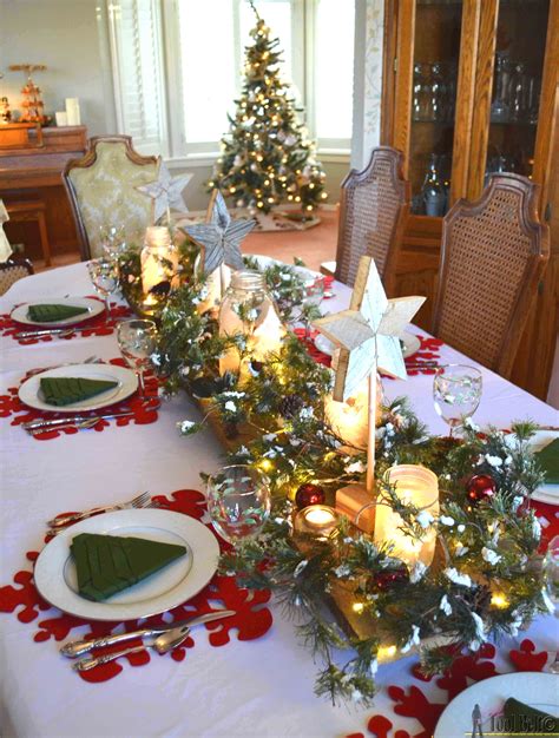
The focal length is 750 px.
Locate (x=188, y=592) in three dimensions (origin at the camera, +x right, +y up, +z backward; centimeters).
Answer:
(-12, -29, -96)

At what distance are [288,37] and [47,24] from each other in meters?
2.43

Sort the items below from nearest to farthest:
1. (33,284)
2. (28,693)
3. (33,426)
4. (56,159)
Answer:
(28,693)
(33,426)
(33,284)
(56,159)

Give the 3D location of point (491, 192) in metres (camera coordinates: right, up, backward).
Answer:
(0.57, 0.47, -2.00)

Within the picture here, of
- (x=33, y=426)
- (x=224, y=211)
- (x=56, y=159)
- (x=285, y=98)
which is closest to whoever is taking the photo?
(x=33, y=426)

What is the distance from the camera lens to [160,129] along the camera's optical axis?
266 inches

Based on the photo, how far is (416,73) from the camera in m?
3.17

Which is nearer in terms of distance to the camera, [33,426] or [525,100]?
[33,426]

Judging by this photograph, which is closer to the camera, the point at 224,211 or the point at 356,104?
the point at 224,211

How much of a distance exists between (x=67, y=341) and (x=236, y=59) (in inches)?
230

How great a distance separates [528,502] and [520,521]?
0.17 metres

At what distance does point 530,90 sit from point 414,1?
2.12 feet

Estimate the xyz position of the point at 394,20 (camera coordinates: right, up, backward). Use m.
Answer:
(0.48, 1.47, -3.14)

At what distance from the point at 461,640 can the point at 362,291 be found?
437mm

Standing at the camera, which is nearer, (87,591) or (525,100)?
(87,591)

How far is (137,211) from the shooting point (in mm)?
3287

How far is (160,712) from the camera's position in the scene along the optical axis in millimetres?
810

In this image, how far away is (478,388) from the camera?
1276mm

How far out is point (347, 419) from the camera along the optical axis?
1204 mm

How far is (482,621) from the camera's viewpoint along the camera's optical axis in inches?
32.3

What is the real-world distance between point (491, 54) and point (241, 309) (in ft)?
6.58

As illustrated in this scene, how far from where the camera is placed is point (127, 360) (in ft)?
5.10

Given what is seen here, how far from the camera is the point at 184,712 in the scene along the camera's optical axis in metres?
0.81
